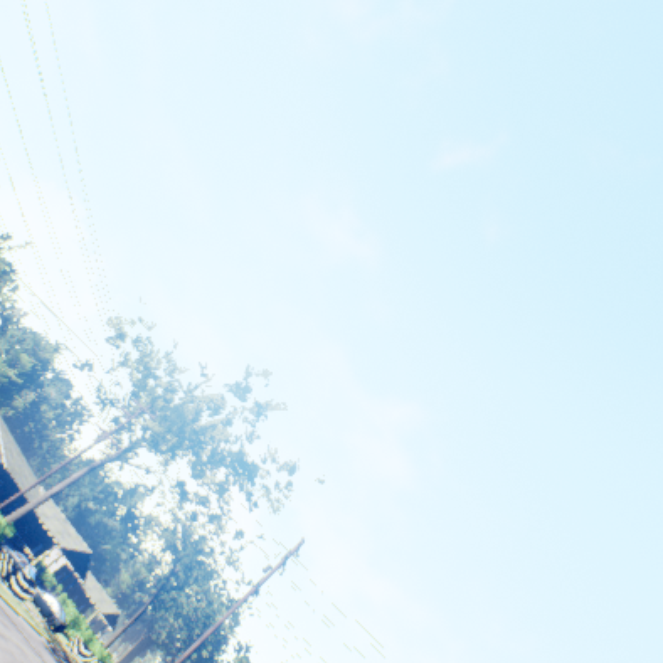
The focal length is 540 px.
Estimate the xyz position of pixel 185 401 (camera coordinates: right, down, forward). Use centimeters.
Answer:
(-994, 478, 3486)

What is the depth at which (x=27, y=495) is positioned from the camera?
155ft

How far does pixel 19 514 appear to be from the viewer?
32119 millimetres

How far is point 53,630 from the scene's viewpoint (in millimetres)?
42215

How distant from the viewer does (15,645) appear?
21.0 metres

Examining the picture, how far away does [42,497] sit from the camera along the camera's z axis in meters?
33.2

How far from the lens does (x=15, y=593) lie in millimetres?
33457

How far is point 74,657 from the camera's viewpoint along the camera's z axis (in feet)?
143

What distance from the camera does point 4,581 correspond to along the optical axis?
1238 inches

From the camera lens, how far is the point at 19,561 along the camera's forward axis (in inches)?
1609

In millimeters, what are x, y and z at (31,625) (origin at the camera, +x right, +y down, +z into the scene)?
(-19020, 18633, 30376)

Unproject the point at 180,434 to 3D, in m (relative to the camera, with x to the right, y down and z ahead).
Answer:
(-10.98, 7.53, 37.06)
